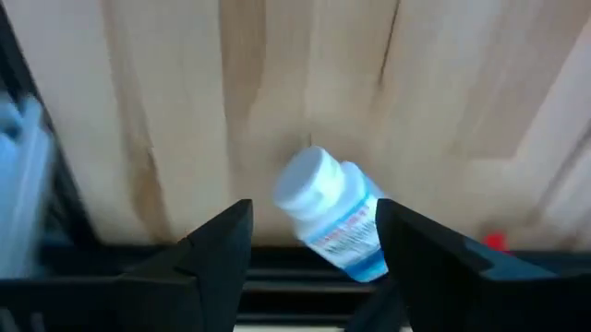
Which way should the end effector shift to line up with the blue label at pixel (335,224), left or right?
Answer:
right
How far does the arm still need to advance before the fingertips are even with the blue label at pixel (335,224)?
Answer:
approximately 1.5 in
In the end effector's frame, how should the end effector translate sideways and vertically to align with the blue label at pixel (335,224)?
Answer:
right: 0.4 in, down: 1.1 in
